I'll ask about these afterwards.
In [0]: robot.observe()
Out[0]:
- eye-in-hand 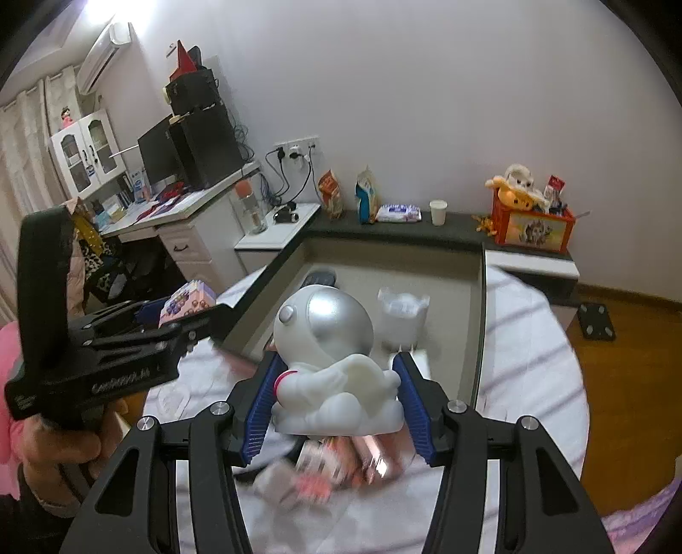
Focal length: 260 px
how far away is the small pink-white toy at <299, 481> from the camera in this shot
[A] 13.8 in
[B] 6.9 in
[B]
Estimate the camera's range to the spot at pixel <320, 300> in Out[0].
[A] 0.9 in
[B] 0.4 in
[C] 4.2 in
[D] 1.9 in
[C]
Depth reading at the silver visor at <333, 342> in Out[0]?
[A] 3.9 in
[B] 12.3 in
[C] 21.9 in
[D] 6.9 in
[A]
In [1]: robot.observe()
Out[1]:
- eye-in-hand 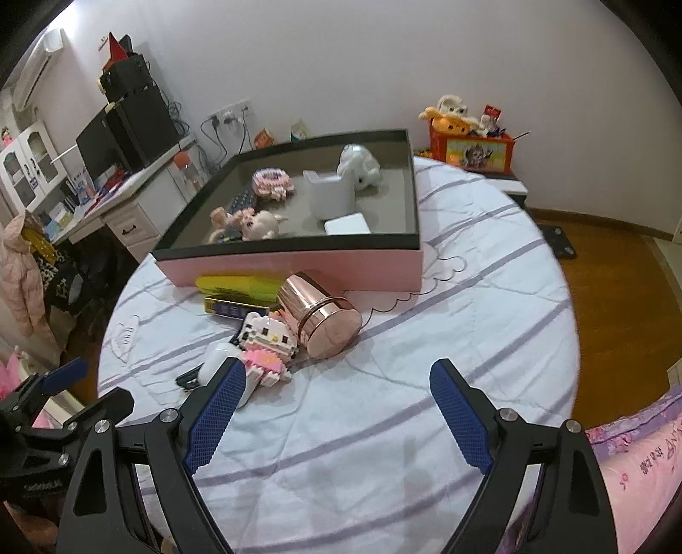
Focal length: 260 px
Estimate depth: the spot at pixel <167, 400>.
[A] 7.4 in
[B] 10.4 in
[A]
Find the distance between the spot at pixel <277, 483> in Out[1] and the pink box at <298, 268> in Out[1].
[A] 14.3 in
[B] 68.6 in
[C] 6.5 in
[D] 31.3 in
[C]
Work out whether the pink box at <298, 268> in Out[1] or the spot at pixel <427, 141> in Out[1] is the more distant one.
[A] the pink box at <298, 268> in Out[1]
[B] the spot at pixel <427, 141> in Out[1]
[B]
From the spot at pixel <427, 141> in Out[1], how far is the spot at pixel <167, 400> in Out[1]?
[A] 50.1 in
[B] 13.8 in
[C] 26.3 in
[A]
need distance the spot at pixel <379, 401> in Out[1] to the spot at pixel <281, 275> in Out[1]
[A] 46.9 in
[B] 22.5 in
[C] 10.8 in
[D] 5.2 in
[D]
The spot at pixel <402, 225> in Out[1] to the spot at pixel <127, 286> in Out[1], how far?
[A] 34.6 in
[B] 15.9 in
[B]
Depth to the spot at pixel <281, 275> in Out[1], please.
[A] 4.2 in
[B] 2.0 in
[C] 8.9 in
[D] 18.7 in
[C]
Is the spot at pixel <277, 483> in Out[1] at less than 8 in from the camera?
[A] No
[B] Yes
[B]
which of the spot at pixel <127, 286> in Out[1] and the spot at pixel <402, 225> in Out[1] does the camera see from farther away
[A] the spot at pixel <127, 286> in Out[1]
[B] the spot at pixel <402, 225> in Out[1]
[A]
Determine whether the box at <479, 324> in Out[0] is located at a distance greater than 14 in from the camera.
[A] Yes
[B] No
[B]
